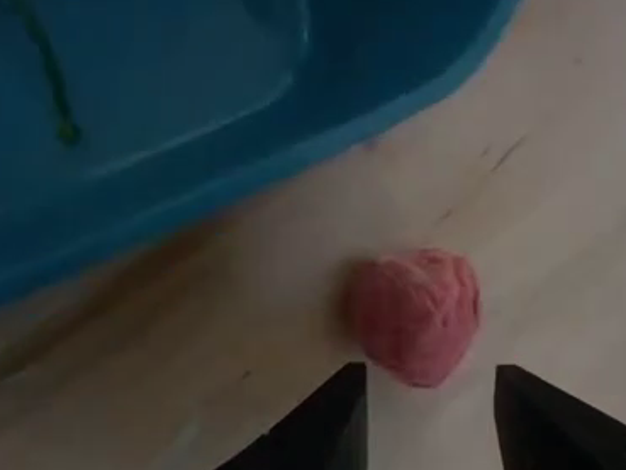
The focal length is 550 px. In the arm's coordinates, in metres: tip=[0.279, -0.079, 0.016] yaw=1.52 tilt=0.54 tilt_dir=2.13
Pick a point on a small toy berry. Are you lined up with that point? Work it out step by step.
Small toy berry: pixel (418, 314)
Going straight down, the gripper lands at: (414, 387)
Offset right in the picture ≈ -0.002 m
Offset up in the picture ≈ 0.016 m
Picture right, in the arm's axes = (cos(yaw), sin(yaw)) = (cos(1.52), sin(1.52)) = (0.051, 0.999)
Picture up, in the arm's axes = (-sin(yaw), cos(yaw)) = (-0.999, 0.051)
Move = offset right * picture right + offset up * picture up = -0.002 * (0.051, 0.999) + 0.016 * (-0.999, 0.051) = (-0.016, -0.001) m
Goal = tip + move = (0.279, -0.079) + (-0.016, -0.001) = (0.263, -0.080) m
Length of the move = sqrt((-0.016)^2 + (-0.001)^2) = 0.016 m
Lined up (within 0.02 m)? 0.016 < 0.02, so yes
